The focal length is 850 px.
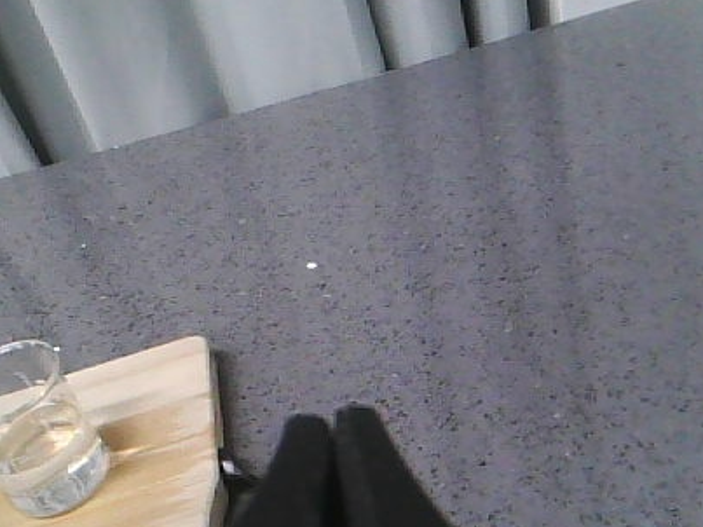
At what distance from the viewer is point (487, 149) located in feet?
1.85

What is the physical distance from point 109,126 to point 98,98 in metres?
0.03

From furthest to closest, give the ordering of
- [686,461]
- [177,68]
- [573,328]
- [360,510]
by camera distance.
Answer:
[177,68] > [573,328] > [686,461] > [360,510]

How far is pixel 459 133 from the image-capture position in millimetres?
590

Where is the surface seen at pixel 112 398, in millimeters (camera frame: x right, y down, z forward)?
(-116, 65, 416)

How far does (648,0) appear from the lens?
0.69m

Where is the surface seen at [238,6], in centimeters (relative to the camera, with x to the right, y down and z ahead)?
(-9.0, -20.4, 67.2)

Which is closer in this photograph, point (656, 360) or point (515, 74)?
point (656, 360)

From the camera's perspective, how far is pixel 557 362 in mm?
394

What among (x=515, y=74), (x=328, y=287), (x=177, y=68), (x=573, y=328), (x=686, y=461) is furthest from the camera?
(x=177, y=68)

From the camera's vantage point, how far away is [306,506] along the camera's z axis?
0.290 ft

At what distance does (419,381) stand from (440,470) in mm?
55

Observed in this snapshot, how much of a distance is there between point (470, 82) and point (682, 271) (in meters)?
0.27

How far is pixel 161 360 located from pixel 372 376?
0.11 meters

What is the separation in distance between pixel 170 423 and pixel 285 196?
220 mm

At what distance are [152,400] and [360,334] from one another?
4.27 inches

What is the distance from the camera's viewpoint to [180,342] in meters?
0.44

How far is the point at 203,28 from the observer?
689 mm

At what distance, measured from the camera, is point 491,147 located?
0.56m

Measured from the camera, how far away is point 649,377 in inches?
14.75

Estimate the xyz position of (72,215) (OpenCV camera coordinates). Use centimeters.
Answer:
(-20.4, -3.5, 62.4)

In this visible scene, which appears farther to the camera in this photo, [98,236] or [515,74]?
[515,74]

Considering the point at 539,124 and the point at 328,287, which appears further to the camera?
the point at 539,124
